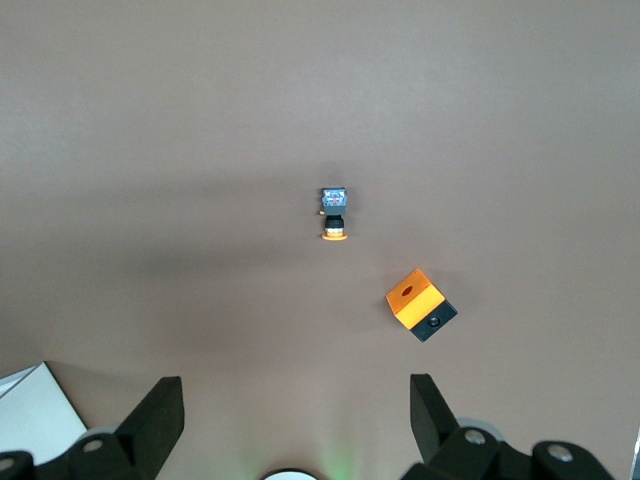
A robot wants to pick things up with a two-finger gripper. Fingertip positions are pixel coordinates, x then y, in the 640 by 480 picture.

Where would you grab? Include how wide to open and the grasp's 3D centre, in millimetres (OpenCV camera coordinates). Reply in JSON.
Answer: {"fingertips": [[314, 212], [351, 211]], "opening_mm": 58, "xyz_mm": [16, -45, 594]}

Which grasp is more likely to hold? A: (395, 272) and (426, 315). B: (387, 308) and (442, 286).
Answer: B

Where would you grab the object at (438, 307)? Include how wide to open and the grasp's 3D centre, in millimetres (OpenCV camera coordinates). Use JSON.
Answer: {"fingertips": [[399, 324], [443, 286]], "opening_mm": 90, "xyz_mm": [153, 99, 597]}

